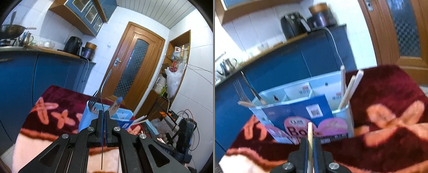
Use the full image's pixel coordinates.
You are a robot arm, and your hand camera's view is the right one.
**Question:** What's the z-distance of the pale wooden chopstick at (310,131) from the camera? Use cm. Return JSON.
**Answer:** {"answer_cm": 12.7}

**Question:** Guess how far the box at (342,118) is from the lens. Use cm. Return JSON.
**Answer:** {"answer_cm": 20.0}

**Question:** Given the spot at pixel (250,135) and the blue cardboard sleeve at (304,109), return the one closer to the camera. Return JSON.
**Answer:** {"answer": "blue cardboard sleeve at (304,109)"}

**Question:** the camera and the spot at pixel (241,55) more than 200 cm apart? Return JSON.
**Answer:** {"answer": false}

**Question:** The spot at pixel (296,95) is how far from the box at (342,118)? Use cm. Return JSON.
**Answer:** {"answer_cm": 10.9}

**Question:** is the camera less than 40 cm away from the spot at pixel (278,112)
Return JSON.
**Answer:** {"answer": true}

